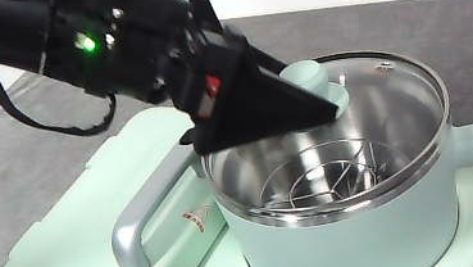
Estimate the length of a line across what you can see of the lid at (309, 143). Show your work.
True span ≈ 15.2 cm
Edges: (210, 180), (446, 93)
Span in pixels = √((446 - 210)² + (180 - 93)²) = 252 px
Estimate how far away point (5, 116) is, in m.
0.966
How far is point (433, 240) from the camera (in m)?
0.362
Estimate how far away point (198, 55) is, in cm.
29.7
